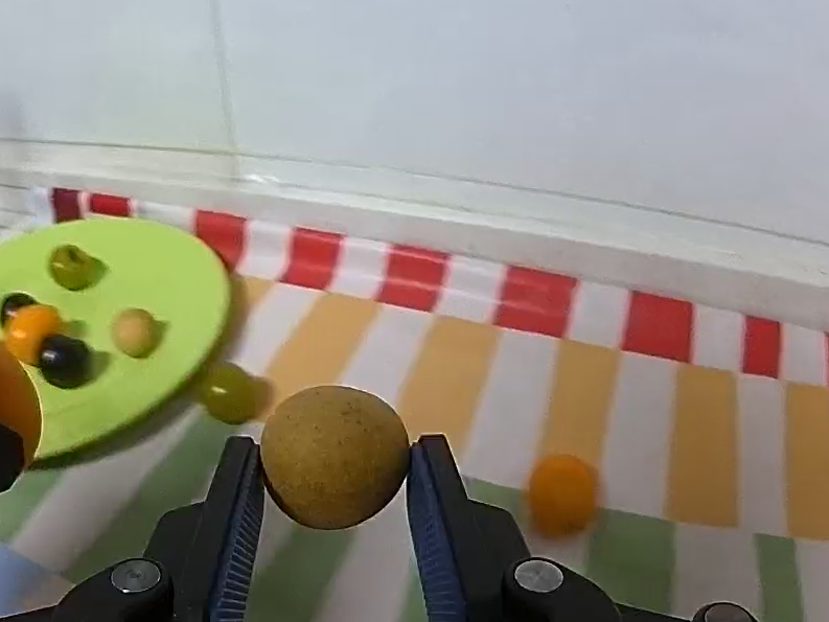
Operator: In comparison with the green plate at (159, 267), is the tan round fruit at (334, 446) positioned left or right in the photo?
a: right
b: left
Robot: a
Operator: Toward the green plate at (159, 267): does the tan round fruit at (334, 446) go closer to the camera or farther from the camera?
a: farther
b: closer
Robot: a
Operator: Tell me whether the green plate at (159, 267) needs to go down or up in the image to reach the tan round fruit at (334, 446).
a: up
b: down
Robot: b
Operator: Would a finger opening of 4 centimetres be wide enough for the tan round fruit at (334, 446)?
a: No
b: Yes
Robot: b
